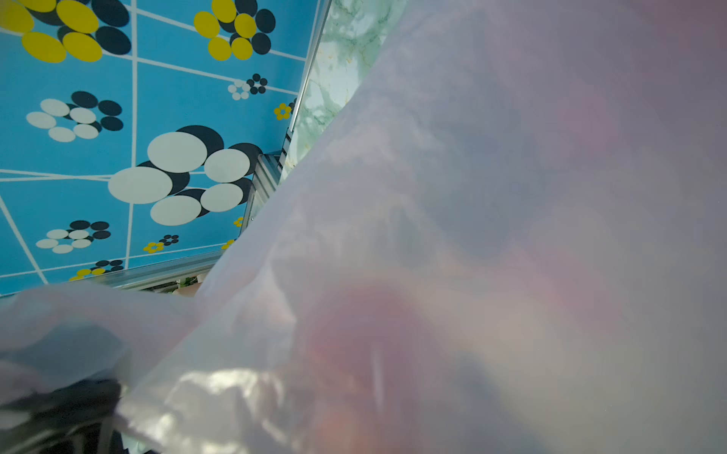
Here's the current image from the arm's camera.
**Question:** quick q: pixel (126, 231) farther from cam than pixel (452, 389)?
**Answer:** Yep.

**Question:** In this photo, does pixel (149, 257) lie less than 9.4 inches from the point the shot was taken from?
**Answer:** Nope.

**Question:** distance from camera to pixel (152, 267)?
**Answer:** Approximately 21.3 inches.

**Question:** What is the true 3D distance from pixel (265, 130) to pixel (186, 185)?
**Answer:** They're about 6.8 inches apart.

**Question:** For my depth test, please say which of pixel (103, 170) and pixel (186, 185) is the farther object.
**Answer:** Farther: pixel (186, 185)

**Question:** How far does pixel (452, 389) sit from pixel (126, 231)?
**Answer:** That's roughly 24.2 inches.

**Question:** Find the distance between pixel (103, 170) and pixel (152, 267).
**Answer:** I get 9.8 inches.

